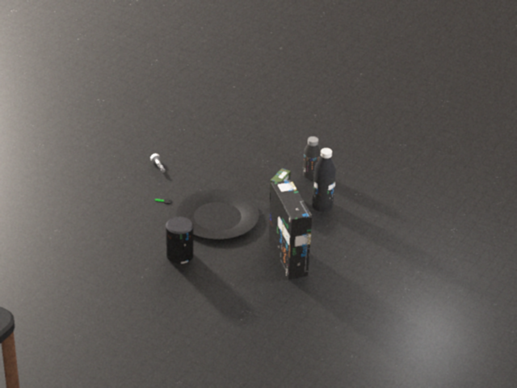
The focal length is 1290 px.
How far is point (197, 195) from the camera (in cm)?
373.7
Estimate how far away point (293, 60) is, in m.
4.406
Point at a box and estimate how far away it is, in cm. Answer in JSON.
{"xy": [290, 229], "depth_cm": 336.6}
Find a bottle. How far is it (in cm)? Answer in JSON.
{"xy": [311, 157], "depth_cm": 379.4}
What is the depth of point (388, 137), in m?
4.039
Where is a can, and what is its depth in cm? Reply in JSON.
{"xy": [179, 240], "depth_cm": 344.8}
